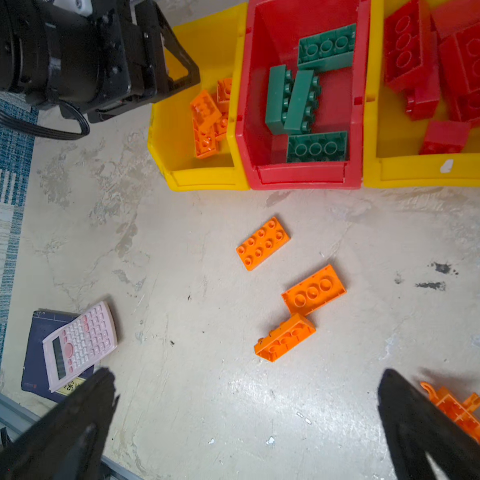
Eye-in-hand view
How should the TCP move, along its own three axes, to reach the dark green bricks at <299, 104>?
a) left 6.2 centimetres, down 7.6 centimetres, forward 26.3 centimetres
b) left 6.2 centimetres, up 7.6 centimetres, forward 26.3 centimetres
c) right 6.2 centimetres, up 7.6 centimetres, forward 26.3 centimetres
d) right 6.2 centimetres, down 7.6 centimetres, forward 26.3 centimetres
c
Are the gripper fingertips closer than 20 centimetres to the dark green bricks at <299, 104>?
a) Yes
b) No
b
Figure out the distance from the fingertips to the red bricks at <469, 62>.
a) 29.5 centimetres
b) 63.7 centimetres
a
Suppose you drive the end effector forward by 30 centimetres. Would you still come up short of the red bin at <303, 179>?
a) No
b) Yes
a
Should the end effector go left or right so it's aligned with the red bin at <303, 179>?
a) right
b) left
a
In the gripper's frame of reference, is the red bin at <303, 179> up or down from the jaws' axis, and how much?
up 1.0 centimetres
